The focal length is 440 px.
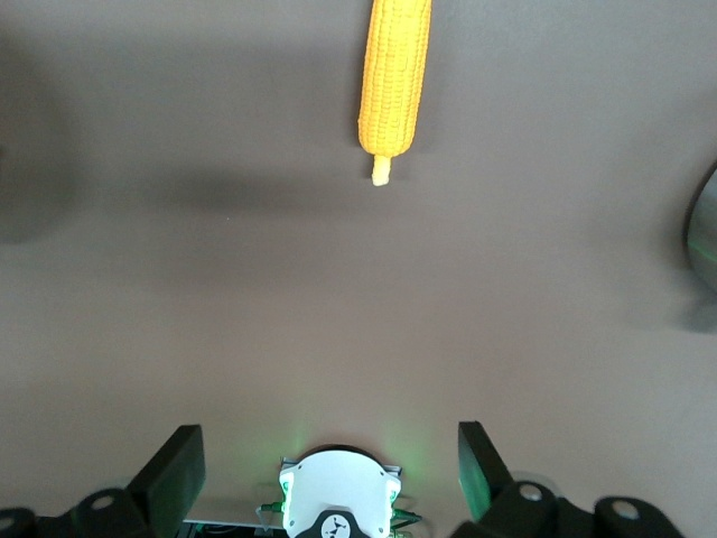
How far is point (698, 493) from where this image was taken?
0.661m

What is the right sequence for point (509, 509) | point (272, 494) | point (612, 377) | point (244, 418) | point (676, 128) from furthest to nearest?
point (272, 494) → point (244, 418) → point (612, 377) → point (676, 128) → point (509, 509)

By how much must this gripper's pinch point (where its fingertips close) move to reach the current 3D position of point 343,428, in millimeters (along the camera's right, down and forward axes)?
(-15, 163, 448)

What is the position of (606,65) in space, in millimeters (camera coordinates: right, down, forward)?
(206, -172, 360)

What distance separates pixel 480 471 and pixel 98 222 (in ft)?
1.545

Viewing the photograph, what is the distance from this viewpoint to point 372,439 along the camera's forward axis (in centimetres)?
62.2

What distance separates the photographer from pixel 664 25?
0.344 meters

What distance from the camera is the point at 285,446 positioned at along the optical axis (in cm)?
63.7

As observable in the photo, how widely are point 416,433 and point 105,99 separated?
0.542 m

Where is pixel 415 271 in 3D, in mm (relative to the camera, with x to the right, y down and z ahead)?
(58, 1, 473)

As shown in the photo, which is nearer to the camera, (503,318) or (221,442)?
(503,318)

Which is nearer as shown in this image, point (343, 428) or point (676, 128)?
point (676, 128)

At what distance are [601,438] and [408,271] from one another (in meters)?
0.393

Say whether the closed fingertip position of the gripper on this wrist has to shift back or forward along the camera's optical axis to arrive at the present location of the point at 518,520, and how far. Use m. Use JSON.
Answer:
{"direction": "back", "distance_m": 0.070}

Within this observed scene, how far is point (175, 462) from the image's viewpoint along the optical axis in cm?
12.5

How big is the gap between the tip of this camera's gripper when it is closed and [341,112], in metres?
0.304

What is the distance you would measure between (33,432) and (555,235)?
772mm

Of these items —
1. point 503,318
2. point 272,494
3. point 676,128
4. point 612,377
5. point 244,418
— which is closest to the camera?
point 676,128

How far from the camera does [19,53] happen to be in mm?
374

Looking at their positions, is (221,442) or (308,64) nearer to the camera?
(308,64)

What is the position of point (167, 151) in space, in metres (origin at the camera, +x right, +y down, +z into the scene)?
(-0.186, -0.114, 0.414)

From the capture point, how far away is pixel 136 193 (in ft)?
1.436

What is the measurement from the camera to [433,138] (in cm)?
39.9

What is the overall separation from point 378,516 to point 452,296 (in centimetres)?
34.4

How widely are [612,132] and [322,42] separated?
0.270m

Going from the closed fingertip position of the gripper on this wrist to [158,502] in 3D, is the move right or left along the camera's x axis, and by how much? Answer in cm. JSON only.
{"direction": "left", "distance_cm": 4.4}

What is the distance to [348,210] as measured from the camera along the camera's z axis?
438 mm
